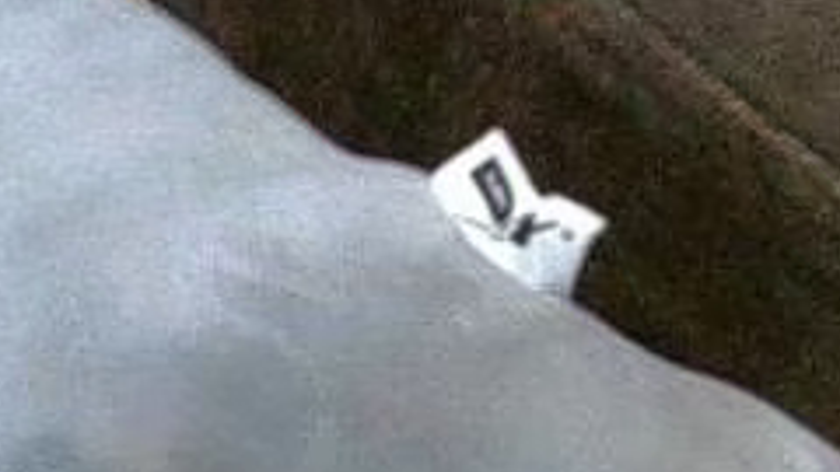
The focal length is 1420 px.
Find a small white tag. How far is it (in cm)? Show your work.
Pixel: (526, 232)
Opposite edges: (453, 161), (579, 267)
Apparent size = √((579 − 453)² + (267 − 161)²) = 165 px
Physical size ≈ 2.2 cm
Distance from the camera = focal length × physical size / apparent size = 1420 × 2.2 / 165 = 18.9 cm
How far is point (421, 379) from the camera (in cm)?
15.9
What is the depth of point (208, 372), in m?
0.16
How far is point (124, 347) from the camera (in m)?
0.16
